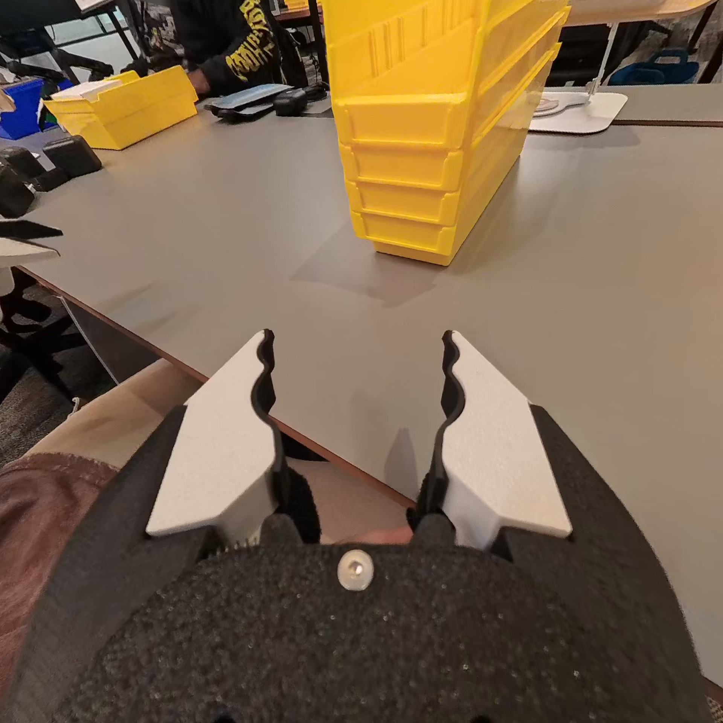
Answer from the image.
Seen from the camera, pixel [690, 183] lies further off than pixel [652, 366] by about 11.7 centimeters.
Seen from the camera, pixel [614, 205] lies further off than pixel [388, 23] by about 7.7 centimeters.
Seen from the camera, pixel [676, 34] lies further off than pixel [355, 564] by about 240.6 centimeters.
In this image, the depth of pixel [393, 115] is roughly 20.3 centimeters.
Straight-line distance, pixel [652, 366] to pixel [614, 205]: 20.9 centimeters.
